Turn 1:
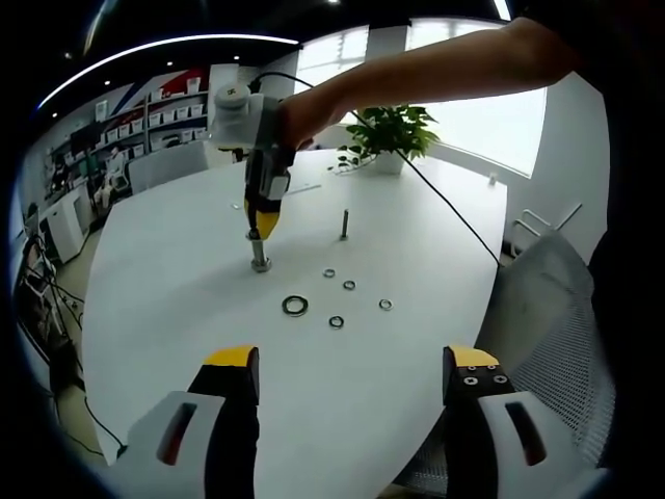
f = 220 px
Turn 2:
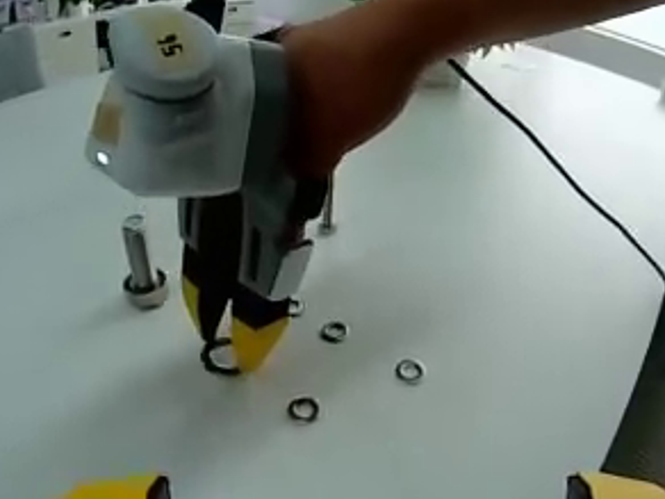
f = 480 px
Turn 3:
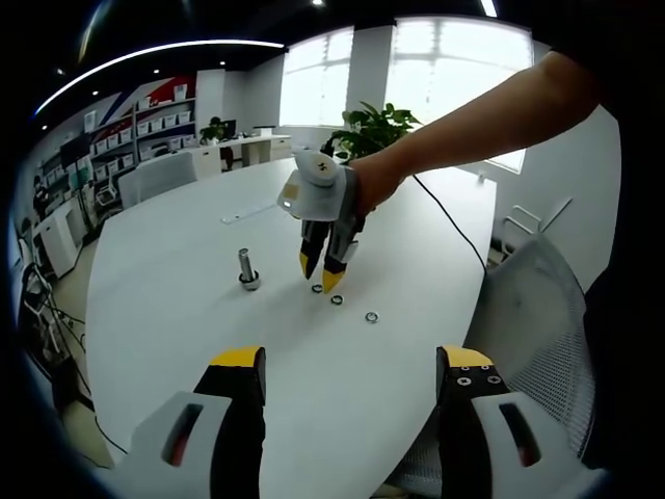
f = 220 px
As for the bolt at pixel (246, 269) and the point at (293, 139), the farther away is the point at (293, 139).
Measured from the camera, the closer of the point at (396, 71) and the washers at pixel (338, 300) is the washers at pixel (338, 300).
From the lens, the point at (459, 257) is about 0.46 m away.
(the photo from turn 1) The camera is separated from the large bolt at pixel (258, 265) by 0.32 m.
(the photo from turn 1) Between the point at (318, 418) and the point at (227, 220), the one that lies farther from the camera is the point at (227, 220).
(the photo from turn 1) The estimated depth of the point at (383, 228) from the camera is 0.49 m.
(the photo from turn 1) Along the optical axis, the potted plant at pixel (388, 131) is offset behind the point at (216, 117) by 0.66 m.
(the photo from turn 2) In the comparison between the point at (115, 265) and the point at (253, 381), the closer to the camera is the point at (253, 381).
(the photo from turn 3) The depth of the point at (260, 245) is 0.44 m.
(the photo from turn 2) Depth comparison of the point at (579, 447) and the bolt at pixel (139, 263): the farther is the bolt at pixel (139, 263).
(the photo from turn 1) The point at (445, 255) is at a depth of 0.42 m.
